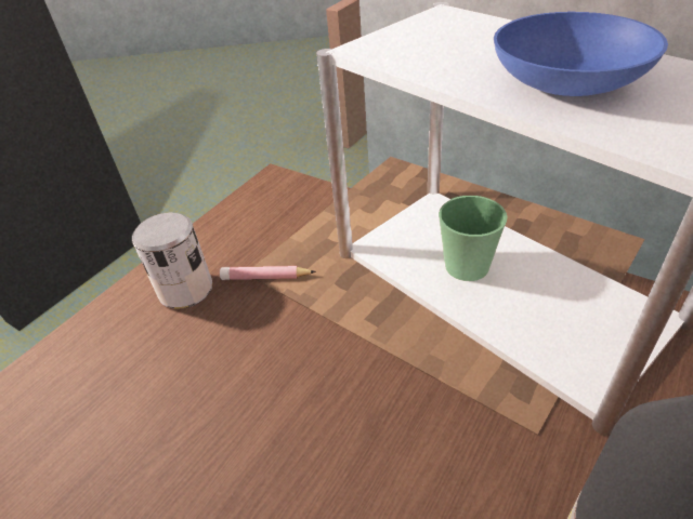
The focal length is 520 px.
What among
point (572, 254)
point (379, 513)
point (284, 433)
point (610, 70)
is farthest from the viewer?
point (572, 254)

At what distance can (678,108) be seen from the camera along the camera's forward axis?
41.0cm

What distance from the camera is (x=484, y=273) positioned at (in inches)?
26.34

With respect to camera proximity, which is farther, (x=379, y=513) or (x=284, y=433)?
(x=284, y=433)

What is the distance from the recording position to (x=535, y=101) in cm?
43.8

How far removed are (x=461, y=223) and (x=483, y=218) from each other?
28 mm

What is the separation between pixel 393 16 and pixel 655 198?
0.600 meters

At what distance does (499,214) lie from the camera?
647 millimetres

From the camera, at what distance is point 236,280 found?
0.728 meters

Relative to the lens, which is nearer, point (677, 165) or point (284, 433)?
point (677, 165)

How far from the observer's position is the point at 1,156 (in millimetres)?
1451

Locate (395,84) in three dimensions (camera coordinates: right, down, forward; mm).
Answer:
(47, -167, 501)

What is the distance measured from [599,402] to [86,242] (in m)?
1.686

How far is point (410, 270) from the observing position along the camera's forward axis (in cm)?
69.6

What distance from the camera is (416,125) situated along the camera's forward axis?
3.772 feet

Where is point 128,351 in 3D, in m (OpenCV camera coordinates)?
(-0.270, 0.115, 0.648)

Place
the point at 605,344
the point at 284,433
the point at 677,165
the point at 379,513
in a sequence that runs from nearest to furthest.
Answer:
1. the point at 677,165
2. the point at 379,513
3. the point at 284,433
4. the point at 605,344

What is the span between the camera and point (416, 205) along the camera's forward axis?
80.1 cm

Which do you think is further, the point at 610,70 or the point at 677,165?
the point at 610,70

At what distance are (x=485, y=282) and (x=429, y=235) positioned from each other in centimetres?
11.7

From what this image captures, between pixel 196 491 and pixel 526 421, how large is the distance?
337 millimetres

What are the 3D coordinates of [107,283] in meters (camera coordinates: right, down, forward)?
(-0.821, 0.084, 1.802)

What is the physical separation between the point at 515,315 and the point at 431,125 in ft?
0.965
